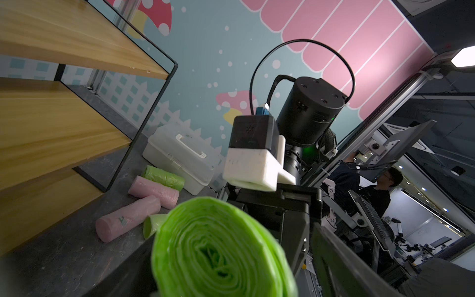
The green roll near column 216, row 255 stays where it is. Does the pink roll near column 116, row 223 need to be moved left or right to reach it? right
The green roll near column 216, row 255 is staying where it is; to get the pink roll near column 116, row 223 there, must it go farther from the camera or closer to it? closer
